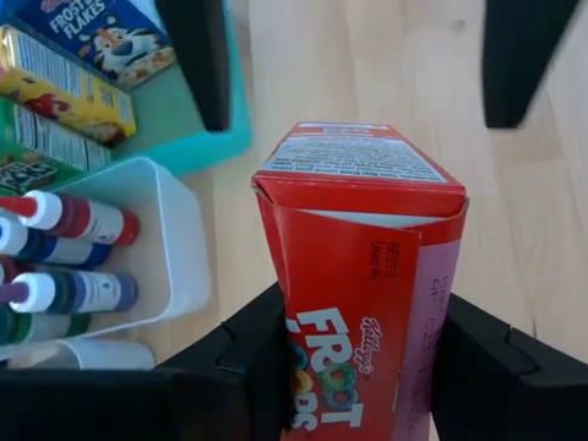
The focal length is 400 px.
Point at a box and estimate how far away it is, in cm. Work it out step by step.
Position in the image: (357, 263)
Edge pixels: (278, 281), (452, 281)
Apparent size = 452 - 278 = 174 px
Actual size: about 3.3 cm
Distance from the camera = focal length * actual size / apparent size = 400 * 3.3 / 174 = 7.6 cm
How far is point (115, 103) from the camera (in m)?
0.372
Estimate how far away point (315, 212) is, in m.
0.072
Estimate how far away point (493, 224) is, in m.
0.288
